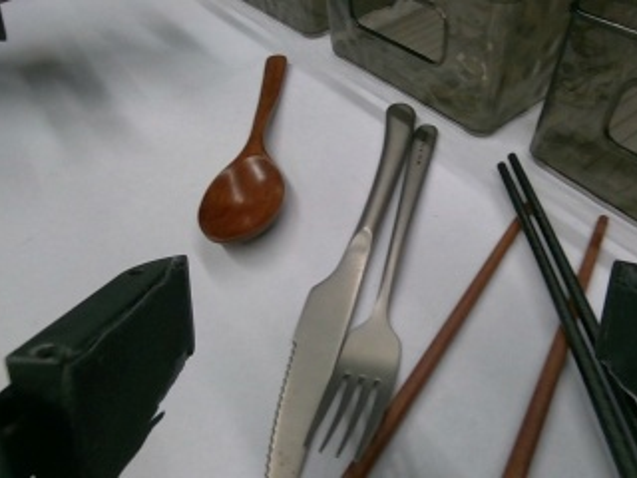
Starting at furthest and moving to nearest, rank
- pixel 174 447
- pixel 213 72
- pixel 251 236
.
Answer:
pixel 213 72, pixel 251 236, pixel 174 447

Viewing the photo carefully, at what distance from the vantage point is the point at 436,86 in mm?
247

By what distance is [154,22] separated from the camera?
1.329ft

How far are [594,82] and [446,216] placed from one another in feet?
0.274

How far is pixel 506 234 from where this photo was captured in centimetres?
19.3

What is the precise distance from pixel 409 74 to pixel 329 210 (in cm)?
10.8

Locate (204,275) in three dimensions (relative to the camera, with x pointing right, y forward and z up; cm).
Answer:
(-5.3, 20.7, -1.7)

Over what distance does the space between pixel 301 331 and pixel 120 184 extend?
15.3 cm

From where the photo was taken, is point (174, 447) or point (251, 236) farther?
point (251, 236)

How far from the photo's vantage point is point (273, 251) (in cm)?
20.9

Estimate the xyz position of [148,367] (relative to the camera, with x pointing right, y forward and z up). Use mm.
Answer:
(-28, 73, -21)

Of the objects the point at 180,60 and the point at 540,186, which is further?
the point at 180,60

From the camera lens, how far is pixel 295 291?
19.3 centimetres

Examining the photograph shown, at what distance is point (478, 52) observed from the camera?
20.9 cm

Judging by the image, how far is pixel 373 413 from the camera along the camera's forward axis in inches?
5.99

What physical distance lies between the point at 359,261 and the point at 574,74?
4.85 inches

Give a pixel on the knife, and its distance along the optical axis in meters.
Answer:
(327, 319), 0.179 meters

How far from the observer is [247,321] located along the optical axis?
0.613ft
